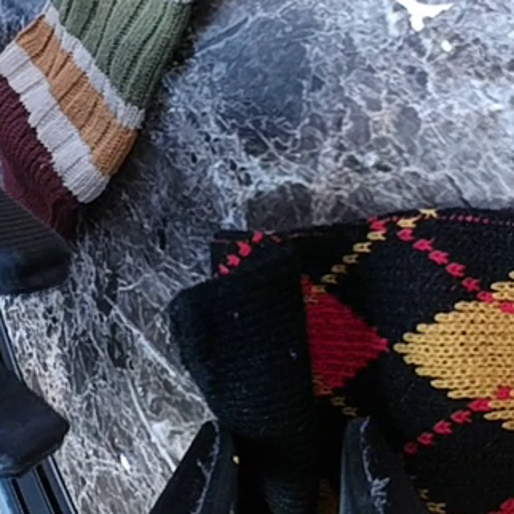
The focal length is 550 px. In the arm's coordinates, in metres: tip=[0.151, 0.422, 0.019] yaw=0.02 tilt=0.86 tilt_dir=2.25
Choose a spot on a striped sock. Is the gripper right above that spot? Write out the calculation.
Striped sock: at (64, 96)
Going straight down, the gripper lands at: (288, 468)
Gap right in the image: about -0.087 m
Gap up in the image: about 0.094 m
Image right, in the arm's axes = (cos(yaw), sin(yaw)) = (cos(0.02), sin(0.02)) = (1.000, 0.020)
Image up, in the arm's axes = (-sin(yaw), cos(yaw)) = (-0.020, 1.000)
Move = gap right * image right + gap up * image up = -0.087 * (1.000, 0.020) + 0.094 * (-0.020, 1.000) = (-0.089, 0.092) m
Goal = tip + move = (0.151, 0.422) + (-0.089, 0.092) = (0.062, 0.514) m
Length of the move = sqrt((-0.089)^2 + 0.092^2) = 0.128 m
Lined up (within 0.02 m)? 0.128 >= 0.02, so no
